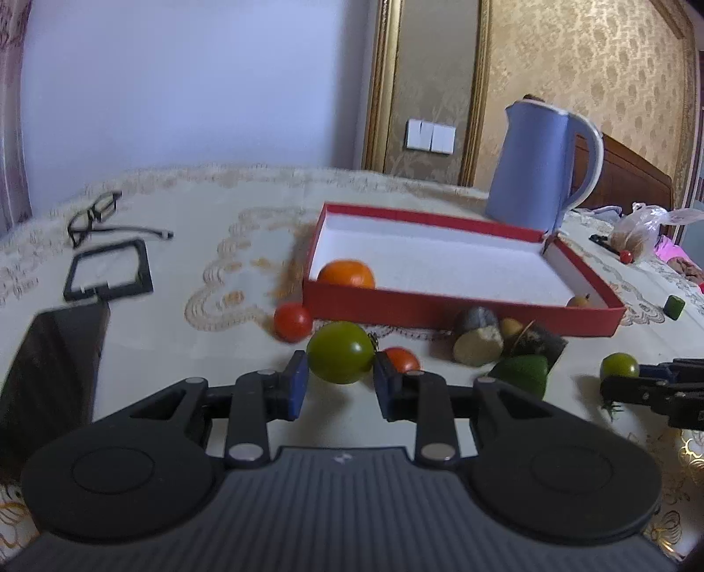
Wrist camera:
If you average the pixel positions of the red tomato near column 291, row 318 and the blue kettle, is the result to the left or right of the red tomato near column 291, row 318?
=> right
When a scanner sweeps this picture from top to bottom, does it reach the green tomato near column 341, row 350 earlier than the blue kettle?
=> no
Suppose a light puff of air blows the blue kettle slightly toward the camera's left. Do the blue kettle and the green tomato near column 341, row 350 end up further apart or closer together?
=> closer together
